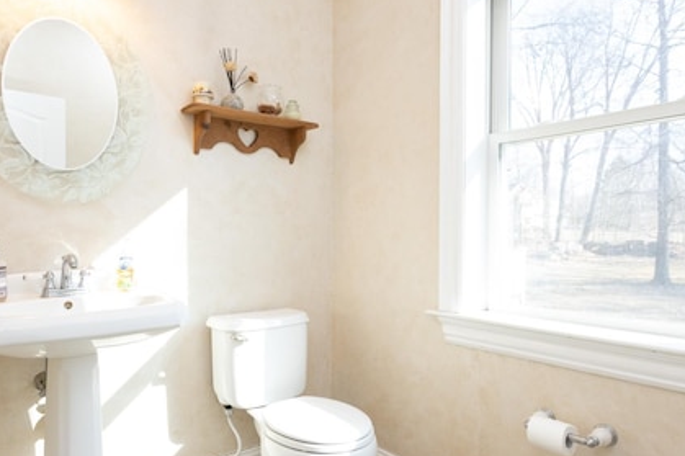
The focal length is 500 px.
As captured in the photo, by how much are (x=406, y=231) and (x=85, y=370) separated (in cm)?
133

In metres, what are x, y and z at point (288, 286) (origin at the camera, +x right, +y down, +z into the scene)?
(-0.26, 0.28, 2.29)

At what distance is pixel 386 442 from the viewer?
7.08ft

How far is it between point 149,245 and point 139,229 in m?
0.07

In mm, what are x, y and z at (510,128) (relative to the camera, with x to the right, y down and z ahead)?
(615, -359, 1960)

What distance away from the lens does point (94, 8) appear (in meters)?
1.77

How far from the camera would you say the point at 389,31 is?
224cm

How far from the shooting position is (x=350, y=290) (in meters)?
2.39

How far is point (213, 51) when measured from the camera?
6.86ft

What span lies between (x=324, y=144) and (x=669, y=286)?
4.97 ft

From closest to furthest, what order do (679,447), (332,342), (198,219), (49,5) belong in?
(679,447), (49,5), (198,219), (332,342)

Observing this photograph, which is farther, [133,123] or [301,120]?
[301,120]

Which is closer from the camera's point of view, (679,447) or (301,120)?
(679,447)

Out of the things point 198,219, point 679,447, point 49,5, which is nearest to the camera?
point 679,447

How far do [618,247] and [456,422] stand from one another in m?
0.84

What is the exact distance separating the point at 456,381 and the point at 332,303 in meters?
0.78

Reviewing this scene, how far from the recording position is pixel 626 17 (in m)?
1.68

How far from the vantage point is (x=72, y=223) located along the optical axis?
168 cm

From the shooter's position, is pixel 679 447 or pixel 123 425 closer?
pixel 679 447

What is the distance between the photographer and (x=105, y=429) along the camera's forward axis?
5.66ft

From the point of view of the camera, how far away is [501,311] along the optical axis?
1.90 meters

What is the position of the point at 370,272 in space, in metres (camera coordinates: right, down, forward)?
(0.12, 0.21, 2.29)

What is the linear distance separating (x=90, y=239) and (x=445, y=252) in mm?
1313
